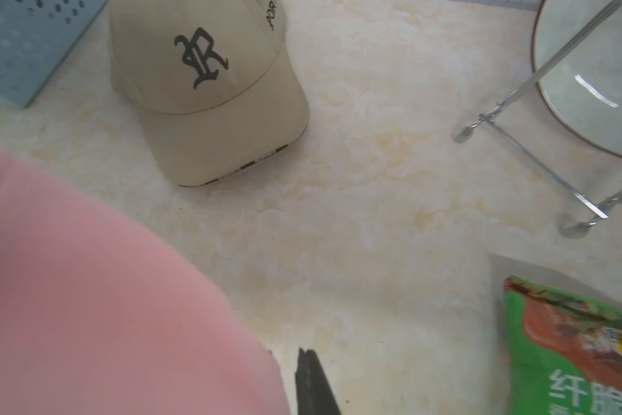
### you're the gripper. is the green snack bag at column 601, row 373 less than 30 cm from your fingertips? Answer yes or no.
yes

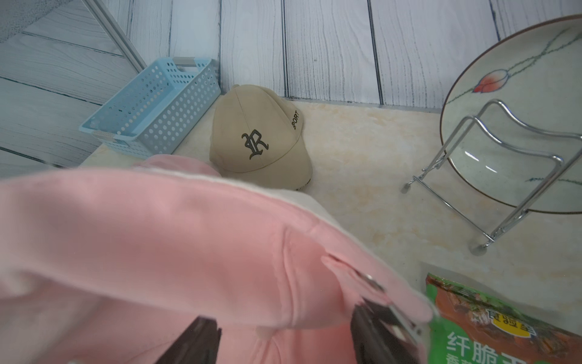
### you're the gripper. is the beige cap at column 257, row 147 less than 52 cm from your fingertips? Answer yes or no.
yes

